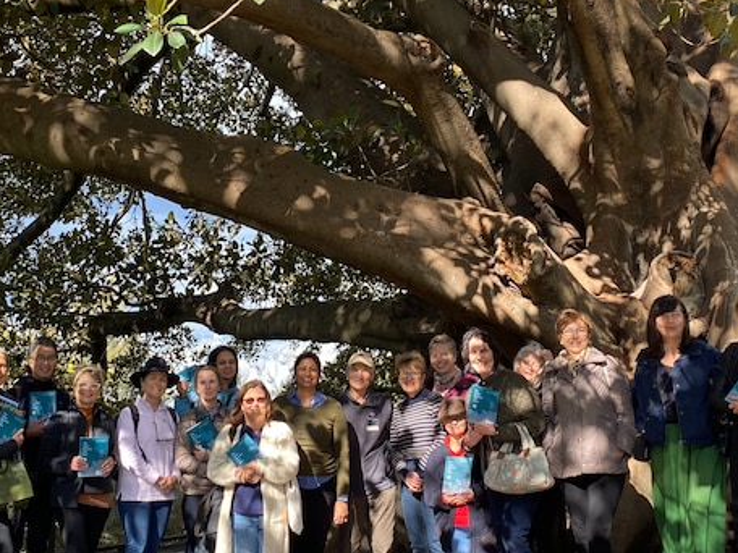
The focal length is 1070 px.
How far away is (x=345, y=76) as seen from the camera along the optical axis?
10.2 m

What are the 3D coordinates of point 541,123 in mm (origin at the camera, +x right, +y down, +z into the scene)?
(1307, -1167, 8225)

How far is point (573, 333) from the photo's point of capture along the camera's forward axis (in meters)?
6.26

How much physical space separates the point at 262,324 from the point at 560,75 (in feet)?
13.4

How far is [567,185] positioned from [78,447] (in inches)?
164

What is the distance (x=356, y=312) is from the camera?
10.7m

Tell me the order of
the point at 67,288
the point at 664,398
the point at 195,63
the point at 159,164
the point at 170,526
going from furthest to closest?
the point at 170,526
the point at 195,63
the point at 67,288
the point at 159,164
the point at 664,398

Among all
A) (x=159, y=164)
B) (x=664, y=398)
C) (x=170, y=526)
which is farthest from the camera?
(x=170, y=526)

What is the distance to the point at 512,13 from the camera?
11973 mm

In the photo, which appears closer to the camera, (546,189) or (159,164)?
(159,164)

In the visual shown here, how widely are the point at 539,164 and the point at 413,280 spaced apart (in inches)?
101

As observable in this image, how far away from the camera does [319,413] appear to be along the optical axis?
6578mm

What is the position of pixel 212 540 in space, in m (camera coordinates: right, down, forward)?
(-0.96, 1.63, 6.59)

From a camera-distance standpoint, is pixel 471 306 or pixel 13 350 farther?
pixel 13 350

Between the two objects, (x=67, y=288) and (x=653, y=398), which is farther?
(x=67, y=288)

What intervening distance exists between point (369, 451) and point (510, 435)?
3.23 feet

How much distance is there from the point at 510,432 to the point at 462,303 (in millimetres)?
1399

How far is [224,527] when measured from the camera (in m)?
6.20

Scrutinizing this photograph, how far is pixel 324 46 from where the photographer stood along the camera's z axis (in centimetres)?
742

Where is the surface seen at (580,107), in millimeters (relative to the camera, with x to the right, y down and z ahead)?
(1899, -1530, 9766)

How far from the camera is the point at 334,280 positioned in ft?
40.7

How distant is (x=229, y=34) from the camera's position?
9.88 meters

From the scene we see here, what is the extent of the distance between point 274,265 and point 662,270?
231 inches
